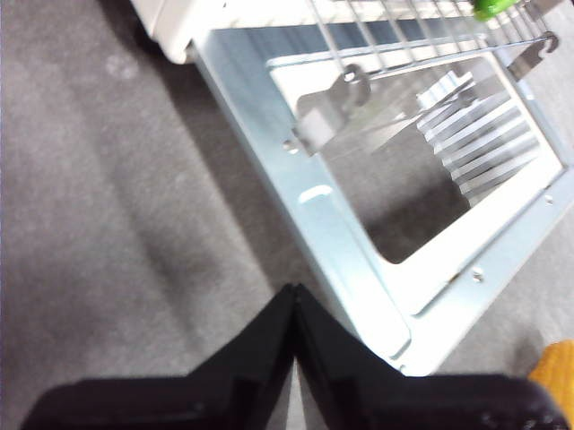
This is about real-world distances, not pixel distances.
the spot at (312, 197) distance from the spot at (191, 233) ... 2.3 inches
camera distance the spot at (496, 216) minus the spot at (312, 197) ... 3.0 inches
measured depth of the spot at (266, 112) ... 6.7 inches
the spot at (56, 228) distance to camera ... 6.0 inches
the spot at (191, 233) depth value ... 7.1 inches
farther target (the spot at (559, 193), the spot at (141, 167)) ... the spot at (559, 193)
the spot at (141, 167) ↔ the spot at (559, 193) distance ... 11.1 inches
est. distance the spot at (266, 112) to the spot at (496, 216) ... 6.1 inches
